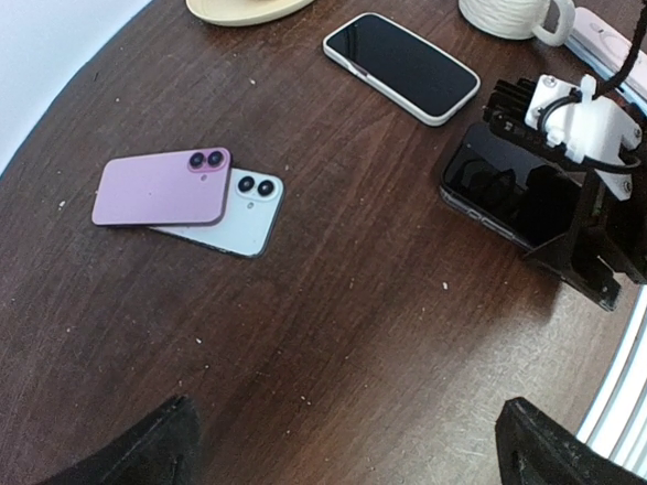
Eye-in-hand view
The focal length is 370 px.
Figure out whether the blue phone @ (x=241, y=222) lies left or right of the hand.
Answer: Easy: left.
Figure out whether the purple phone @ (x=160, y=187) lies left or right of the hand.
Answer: Easy: left.
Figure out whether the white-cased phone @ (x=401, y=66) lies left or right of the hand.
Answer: Easy: right.
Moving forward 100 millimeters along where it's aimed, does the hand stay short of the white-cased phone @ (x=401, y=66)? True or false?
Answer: true
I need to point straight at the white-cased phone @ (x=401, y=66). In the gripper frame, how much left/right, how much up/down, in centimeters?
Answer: You'd move 4.9 centimeters to the right and 9.5 centimeters up.
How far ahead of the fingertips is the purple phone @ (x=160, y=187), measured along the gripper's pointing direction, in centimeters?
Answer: Approx. 22.6 centimeters.
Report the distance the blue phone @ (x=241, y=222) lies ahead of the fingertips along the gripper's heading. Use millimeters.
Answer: Roughly 204 millimeters.
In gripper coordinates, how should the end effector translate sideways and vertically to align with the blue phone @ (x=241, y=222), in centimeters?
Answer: In the end effector's frame, pointing the fingers straight at the blue phone @ (x=241, y=222) calls for a shift of 8.6 centimeters to the left and 2.5 centimeters down.
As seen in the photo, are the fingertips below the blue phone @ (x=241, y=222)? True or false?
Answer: True.
